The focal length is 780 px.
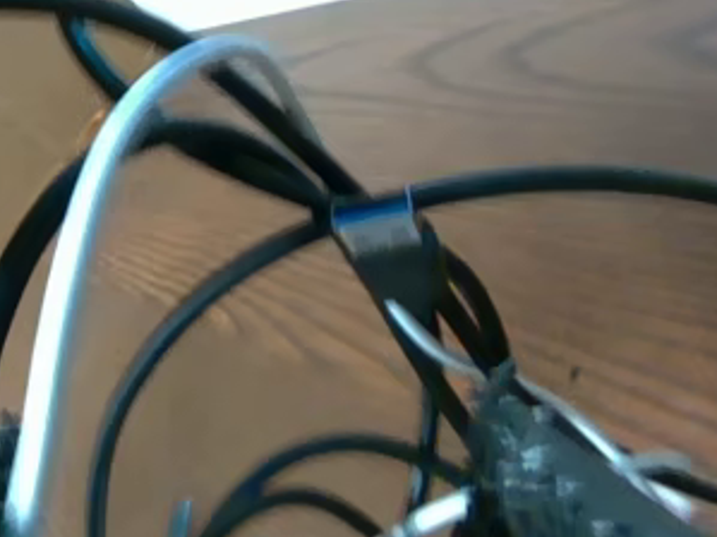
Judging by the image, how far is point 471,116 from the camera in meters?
0.521

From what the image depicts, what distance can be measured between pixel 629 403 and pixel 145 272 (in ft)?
1.387

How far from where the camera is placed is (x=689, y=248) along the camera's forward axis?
37.8 cm

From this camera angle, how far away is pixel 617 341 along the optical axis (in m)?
0.369

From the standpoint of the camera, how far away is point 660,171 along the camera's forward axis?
399mm

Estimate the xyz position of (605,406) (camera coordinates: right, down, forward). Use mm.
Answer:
(101, 57, 355)

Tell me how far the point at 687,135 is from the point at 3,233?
76.1 centimetres

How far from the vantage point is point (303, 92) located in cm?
67.8

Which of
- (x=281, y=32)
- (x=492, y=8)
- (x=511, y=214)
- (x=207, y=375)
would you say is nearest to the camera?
(x=511, y=214)

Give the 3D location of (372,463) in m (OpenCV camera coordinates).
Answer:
(0.005, 0.096, 0.403)

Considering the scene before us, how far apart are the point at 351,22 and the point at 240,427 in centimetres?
40.1

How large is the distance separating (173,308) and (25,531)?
51.8 centimetres

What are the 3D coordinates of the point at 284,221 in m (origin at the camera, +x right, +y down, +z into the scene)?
(-0.056, -0.035, 0.575)

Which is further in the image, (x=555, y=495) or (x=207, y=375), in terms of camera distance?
(x=207, y=375)

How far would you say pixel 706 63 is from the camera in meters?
0.436

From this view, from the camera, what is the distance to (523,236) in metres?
0.436

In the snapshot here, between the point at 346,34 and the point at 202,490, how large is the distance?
42.4cm

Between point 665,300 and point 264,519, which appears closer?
point 665,300

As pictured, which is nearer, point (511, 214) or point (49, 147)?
point (511, 214)

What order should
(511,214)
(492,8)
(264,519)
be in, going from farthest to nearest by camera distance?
(492,8) > (511,214) > (264,519)

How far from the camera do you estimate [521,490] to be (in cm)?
7.9

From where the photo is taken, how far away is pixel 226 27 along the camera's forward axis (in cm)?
88.9
